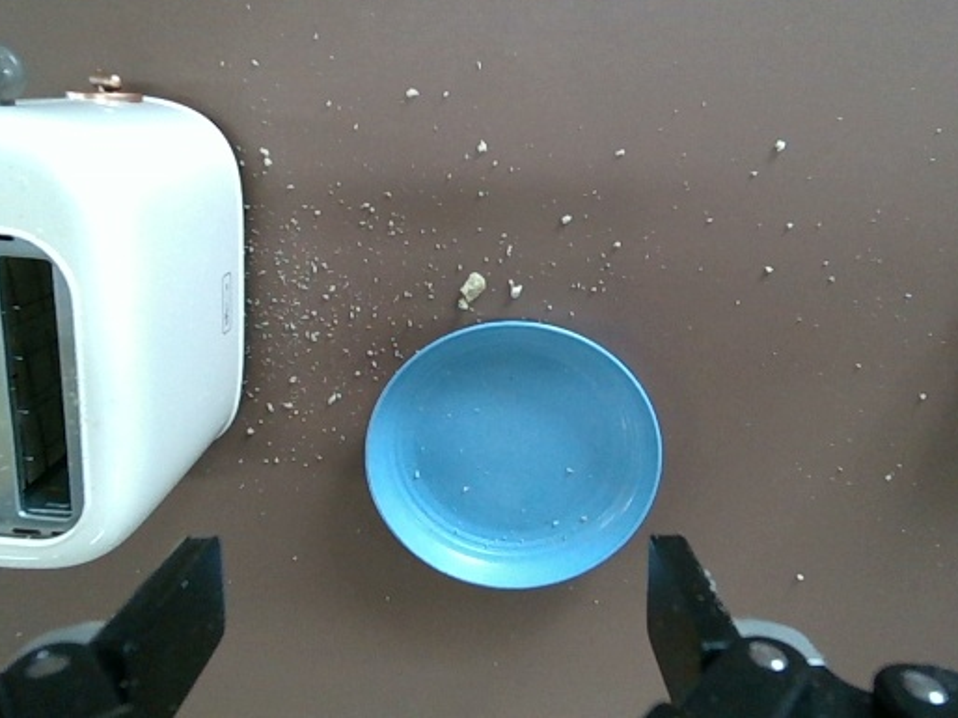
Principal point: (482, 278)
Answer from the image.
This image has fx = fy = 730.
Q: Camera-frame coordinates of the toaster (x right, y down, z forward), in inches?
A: (-6.6, -1.1, 12.0)
